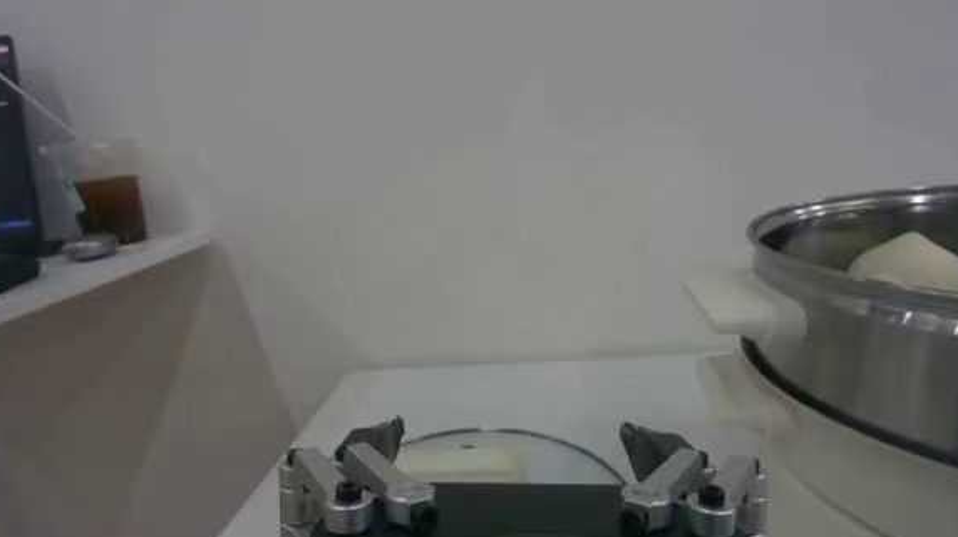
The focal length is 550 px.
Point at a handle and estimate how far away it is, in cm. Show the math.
Location: (746, 308)
Edges: (697, 305), (799, 305)
Apparent size = 799 − 697 = 102 px
True size ≈ 5.2 cm
Depth = focal length × true size ÷ apparent size = 550 × 5.2 ÷ 102 = 28.0 cm
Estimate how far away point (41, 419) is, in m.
0.846
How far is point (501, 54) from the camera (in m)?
0.617
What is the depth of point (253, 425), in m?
0.808
